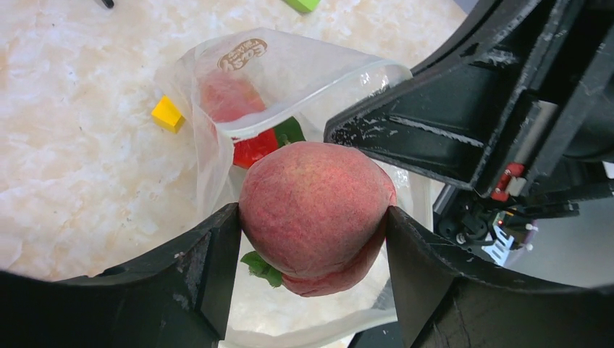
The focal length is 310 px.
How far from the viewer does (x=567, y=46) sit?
0.420 feet

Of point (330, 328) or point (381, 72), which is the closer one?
point (381, 72)

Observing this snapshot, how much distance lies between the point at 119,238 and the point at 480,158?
1.028 ft

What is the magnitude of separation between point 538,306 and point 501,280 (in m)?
0.02

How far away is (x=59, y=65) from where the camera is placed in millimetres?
313

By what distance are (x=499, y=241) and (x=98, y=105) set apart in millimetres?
525

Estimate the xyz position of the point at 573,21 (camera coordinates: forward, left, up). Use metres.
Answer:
(0.122, -0.103, 0.060)

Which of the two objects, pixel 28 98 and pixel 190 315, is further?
pixel 28 98

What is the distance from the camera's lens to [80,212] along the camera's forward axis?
293 mm

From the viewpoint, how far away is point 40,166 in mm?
290

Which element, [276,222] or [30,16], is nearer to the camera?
[276,222]

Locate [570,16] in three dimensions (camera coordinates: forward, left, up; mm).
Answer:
(121, -101, 62)

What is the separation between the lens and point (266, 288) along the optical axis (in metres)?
0.33

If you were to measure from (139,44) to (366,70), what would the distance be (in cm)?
29.9

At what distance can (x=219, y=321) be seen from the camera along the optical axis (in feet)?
0.35

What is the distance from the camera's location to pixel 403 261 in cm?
11.0

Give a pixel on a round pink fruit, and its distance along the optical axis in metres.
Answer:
(317, 192), 0.123 metres

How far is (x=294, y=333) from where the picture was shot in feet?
1.09
